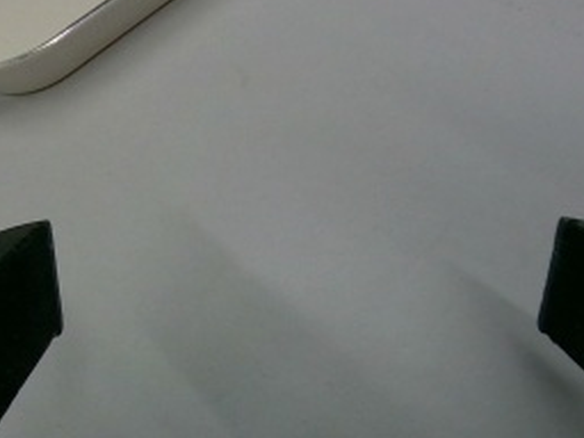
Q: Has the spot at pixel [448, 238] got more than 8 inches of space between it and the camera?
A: No.
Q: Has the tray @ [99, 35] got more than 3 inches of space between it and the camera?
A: Yes.
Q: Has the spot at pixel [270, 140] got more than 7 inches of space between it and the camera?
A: No.
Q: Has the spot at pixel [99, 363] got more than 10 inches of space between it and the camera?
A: No.
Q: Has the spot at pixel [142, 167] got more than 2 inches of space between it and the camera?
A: Yes.
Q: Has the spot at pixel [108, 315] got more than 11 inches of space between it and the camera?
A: No.
